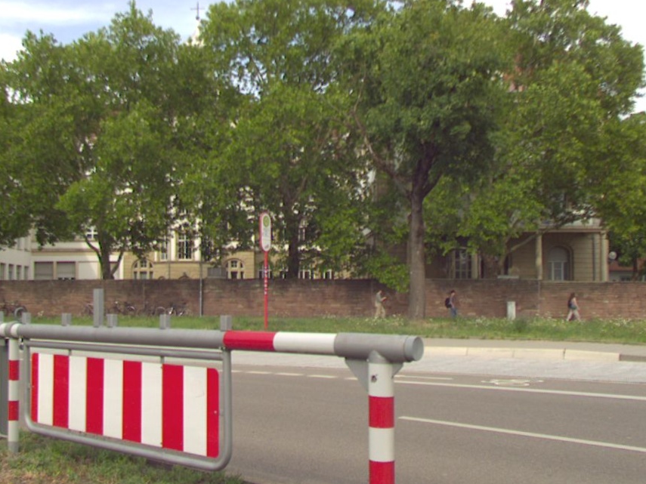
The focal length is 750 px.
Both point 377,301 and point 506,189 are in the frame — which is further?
point 377,301

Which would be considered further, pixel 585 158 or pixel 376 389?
pixel 585 158

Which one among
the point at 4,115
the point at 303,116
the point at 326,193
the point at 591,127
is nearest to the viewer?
the point at 303,116

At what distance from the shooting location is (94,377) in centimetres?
1158

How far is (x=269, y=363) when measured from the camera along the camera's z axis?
50.2ft

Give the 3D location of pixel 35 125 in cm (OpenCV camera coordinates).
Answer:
(-1457, -572, 3743)

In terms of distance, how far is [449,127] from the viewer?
72.8 ft

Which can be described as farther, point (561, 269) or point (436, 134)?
point (561, 269)

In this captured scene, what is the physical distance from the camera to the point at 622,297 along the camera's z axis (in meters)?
42.7

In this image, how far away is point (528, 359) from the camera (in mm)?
14777

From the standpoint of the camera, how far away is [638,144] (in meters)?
39.8

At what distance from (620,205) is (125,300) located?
27.1 meters

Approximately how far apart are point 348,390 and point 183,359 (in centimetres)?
834

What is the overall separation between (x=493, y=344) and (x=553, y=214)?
31348 millimetres

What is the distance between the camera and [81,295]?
43.4 meters

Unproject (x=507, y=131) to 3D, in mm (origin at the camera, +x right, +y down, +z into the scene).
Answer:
(5451, -3182, 23084)

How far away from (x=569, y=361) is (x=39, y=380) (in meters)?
9.43

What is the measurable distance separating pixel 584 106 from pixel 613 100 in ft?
14.6

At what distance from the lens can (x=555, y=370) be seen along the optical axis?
1260cm

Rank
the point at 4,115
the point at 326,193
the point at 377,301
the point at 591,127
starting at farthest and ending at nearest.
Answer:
1. the point at 4,115
2. the point at 326,193
3. the point at 377,301
4. the point at 591,127

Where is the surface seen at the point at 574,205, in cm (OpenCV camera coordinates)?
(1550, -214, 4826)

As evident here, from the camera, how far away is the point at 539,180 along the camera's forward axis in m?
41.0

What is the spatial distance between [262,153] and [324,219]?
5220 millimetres
